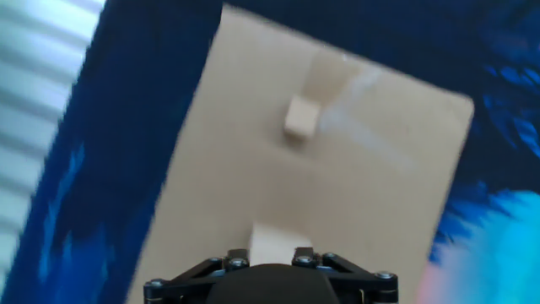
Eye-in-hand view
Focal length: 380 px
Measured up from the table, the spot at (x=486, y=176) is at 0.0cm.
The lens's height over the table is 41.5cm.
